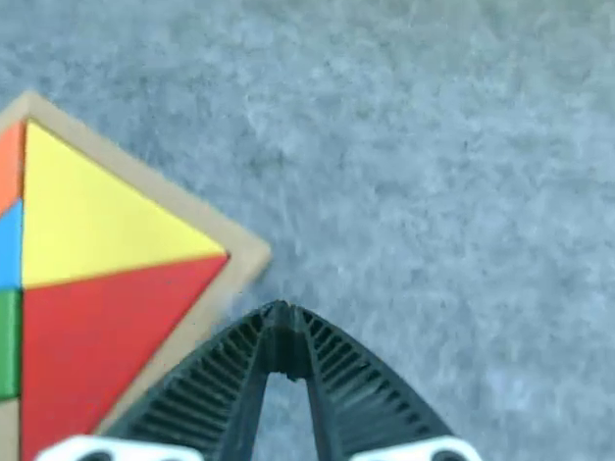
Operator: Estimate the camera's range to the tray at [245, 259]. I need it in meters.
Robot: 0.153 meters
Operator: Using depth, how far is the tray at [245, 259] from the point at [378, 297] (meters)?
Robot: 0.048 meters
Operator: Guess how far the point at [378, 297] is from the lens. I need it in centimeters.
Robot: 15.5 centimeters
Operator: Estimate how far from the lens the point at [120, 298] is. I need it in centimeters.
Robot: 14.6 centimeters
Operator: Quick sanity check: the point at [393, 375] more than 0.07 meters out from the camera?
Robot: Yep
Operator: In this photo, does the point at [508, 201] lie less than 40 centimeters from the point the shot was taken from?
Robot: Yep
